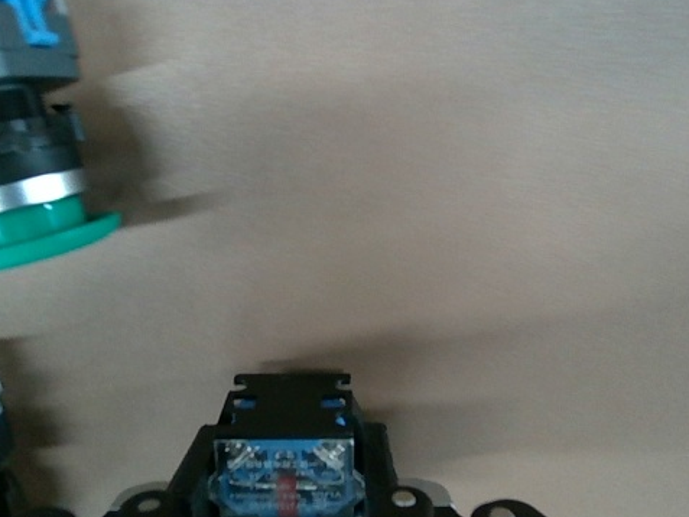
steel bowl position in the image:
steel bowl not found
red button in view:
0
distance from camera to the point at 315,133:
136 mm
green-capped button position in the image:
7,152
